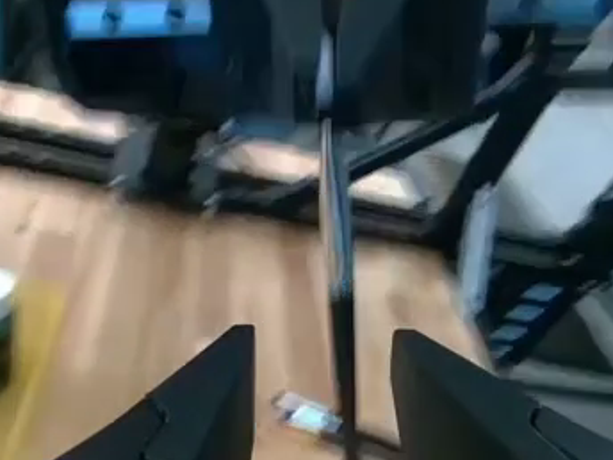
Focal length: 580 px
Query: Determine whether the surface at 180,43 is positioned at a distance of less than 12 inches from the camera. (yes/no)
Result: Yes
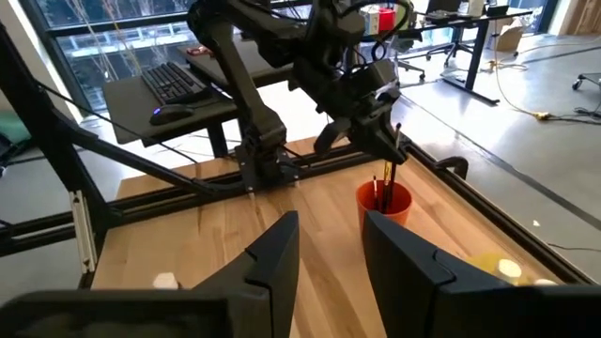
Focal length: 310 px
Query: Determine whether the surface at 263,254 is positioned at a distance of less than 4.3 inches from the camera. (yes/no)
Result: Yes
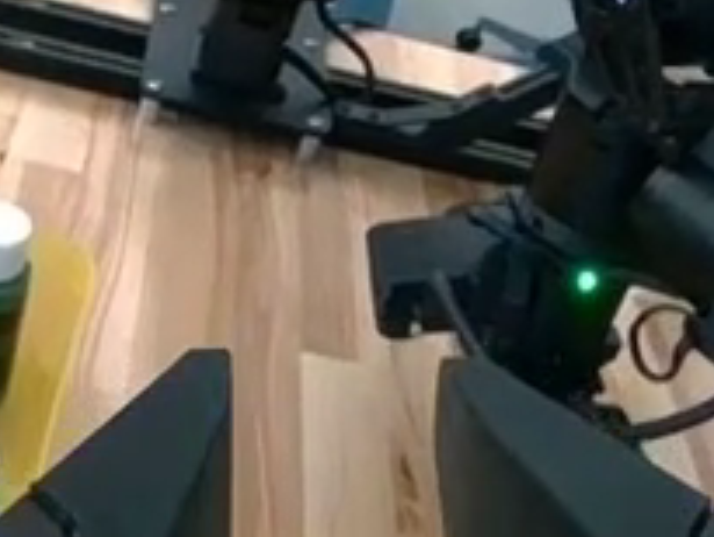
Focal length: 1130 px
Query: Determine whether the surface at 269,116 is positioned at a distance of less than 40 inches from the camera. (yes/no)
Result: Yes
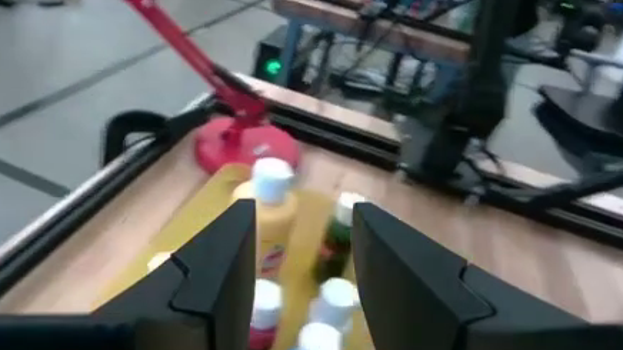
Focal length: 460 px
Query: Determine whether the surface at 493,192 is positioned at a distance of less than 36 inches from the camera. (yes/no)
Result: Yes
